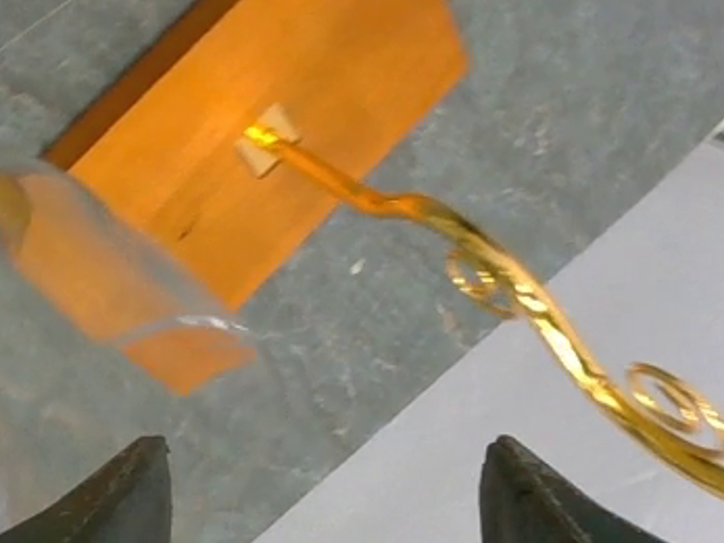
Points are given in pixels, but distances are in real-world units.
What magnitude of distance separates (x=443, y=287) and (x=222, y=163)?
9.01 inches

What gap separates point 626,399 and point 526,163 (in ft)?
0.98

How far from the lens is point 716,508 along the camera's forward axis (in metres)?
0.57

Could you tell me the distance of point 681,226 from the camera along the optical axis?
0.72m

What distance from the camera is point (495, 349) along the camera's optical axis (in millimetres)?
656

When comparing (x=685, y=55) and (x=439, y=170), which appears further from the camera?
(x=685, y=55)

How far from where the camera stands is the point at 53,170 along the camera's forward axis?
33.8 cm

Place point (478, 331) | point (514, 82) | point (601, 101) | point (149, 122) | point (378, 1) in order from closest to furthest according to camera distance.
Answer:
point (149, 122), point (378, 1), point (514, 82), point (601, 101), point (478, 331)

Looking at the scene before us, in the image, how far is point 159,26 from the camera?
0.35 m

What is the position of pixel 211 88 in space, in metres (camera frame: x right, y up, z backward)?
(-0.059, 0.071, -0.359)

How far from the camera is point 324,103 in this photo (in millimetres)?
401

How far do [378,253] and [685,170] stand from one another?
0.34 metres

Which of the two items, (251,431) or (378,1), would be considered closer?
(378,1)

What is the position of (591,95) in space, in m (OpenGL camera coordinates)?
(0.143, 0.109, -0.580)

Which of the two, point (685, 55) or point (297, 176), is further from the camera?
point (685, 55)

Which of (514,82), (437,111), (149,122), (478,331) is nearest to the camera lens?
(149,122)

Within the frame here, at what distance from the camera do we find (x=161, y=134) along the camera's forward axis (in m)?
0.35

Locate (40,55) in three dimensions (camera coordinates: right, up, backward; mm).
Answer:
(-115, 77, -327)

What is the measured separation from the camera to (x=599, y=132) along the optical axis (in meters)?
0.60

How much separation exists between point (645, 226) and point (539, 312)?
1.513 ft

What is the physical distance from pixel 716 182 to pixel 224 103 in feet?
1.67

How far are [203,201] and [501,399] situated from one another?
343 millimetres

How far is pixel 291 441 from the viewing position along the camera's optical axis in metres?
0.54
